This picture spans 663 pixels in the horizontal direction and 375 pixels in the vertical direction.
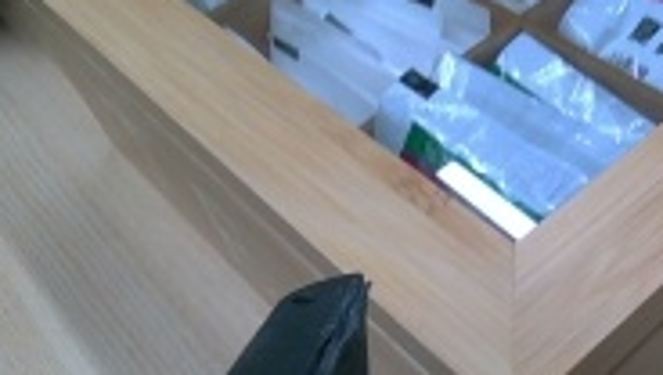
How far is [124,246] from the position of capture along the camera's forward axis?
28.2cm

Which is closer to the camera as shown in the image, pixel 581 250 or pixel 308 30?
pixel 581 250

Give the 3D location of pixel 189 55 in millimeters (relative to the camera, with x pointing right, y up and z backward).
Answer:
(-30, 29, -188)

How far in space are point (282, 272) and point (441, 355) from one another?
8.3 centimetres

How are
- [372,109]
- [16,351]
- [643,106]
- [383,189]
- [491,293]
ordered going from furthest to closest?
[16,351] → [372,109] → [643,106] → [383,189] → [491,293]

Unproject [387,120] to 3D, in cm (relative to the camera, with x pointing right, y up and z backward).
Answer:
(1.3, 1.4, -17.5)

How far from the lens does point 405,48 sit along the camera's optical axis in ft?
0.668

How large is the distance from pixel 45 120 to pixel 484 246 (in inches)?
9.97

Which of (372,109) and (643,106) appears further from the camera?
(372,109)

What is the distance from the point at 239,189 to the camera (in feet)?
0.545

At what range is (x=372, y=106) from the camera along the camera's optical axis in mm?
193

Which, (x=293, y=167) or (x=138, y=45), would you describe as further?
(x=138, y=45)

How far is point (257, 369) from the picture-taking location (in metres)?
0.079

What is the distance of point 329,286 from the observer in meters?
0.098

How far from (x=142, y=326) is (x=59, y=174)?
87mm

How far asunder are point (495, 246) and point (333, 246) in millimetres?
29

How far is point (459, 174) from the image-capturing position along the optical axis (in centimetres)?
15.7

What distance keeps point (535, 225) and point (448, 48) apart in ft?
0.229

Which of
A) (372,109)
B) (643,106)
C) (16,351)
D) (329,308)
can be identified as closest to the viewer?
(329,308)

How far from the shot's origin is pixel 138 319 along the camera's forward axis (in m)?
0.258

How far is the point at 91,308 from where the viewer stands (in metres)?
0.267

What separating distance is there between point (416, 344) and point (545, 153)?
54mm

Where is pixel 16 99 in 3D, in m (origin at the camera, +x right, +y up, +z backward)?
(-0.125, 0.034, -0.357)
